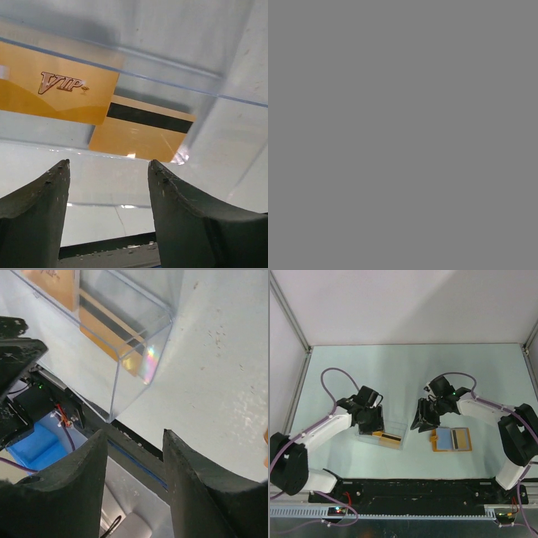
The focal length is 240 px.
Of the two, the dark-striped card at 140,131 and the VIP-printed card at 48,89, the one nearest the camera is the VIP-printed card.
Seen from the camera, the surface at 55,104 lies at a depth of 16.5 centimetres.
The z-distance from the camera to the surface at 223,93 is 22.3 centimetres.
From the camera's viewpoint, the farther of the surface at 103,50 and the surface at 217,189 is the surface at 217,189.
